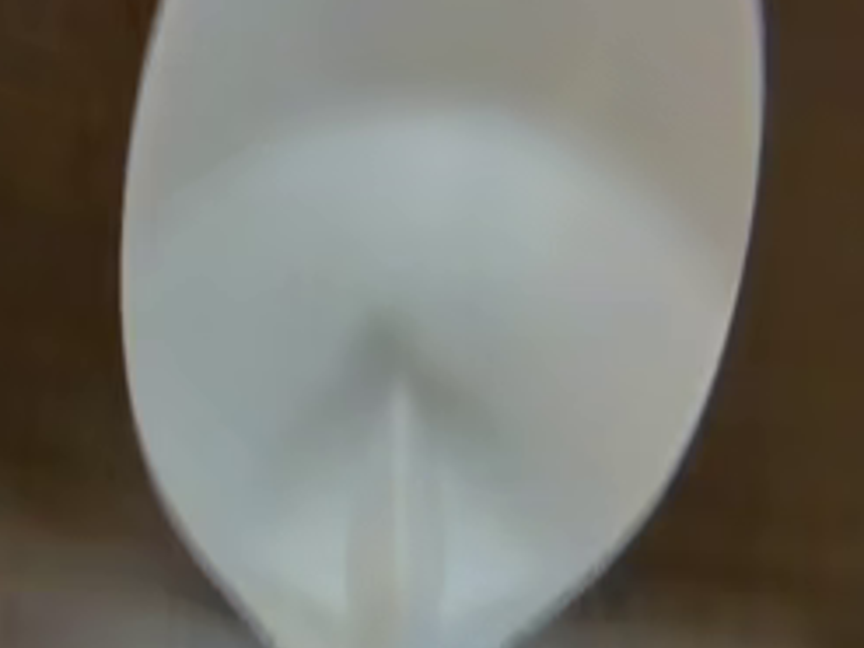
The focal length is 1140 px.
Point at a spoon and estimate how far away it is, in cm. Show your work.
Pixel: (442, 155)
Opposite edges: (141, 437), (690, 437)
Size in the image = 690 − 141 = 549 px
Actual size ≈ 3.7 cm
Depth = focal length × actual size ÷ size in the image = 1140 × 3.7 ÷ 549 = 7.7 cm
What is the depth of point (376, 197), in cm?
7.1
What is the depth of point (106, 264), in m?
0.079
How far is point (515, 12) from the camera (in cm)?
6.8
